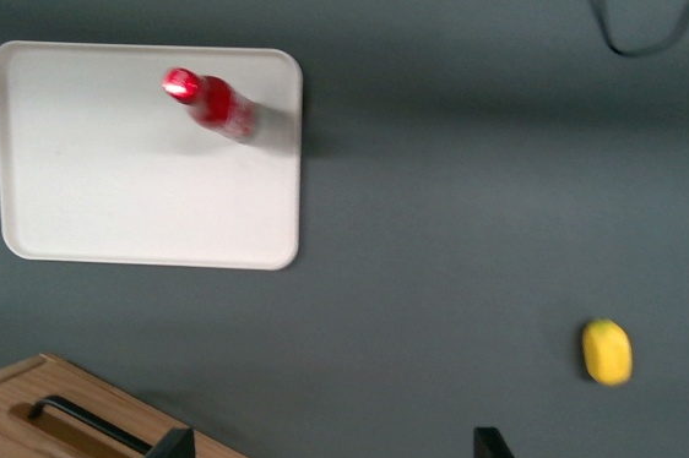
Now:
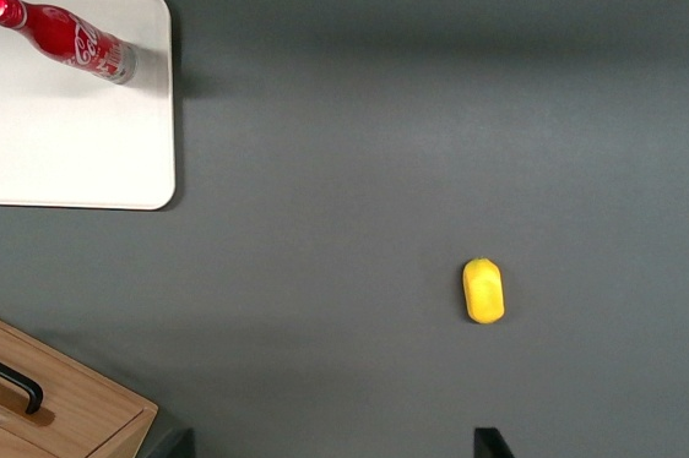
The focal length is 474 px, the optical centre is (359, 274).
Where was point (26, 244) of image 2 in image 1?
[134, 302]
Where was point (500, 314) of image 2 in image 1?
[627, 375]
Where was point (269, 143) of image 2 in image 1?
[394, 204]
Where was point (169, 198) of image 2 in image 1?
[289, 258]
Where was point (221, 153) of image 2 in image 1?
[344, 213]
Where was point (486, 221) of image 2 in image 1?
[606, 282]
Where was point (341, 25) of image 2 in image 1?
[471, 90]
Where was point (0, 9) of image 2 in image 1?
[184, 87]
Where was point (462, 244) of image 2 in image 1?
[582, 305]
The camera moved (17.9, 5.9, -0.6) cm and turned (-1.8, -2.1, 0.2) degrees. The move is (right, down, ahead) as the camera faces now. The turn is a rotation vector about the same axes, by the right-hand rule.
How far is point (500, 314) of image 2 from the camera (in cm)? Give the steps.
Match in image 1: (627, 375)
Lens distortion: small
Without the rotation = (627, 375) rotated by (1.8, 2.1, -0.2) degrees = (649, 361)
Disparity in x = 649 - 500 = 149 px
Pixels from centre = 649 - 359 = 290 px
Depth = (focal length · move right - pixels from centre · move ahead) / disparity = (474 · 17.9 - 290 · (-0.6)) / 149 = (8484.6 - (-174)) / 149 = 8658.6 / 149 = 58.1 cm
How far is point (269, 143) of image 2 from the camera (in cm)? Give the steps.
Match in image 1: (394, 204)
Lens distortion: small
Without the rotation = (394, 204) rotated by (1.8, 2.1, -0.2) degrees = (411, 188)
Disparity in x = 411 - 269 = 142 px
Pixels from centre = 411 - 359 = 52 px
Depth = (focal length · move right - pixels from centre · move ahead) / disparity = (474 · 17.9 - 52 · (-0.6)) / 142 = (8484.6 - (-31.2)) / 142 = 8515.8 / 142 = 60.0 cm
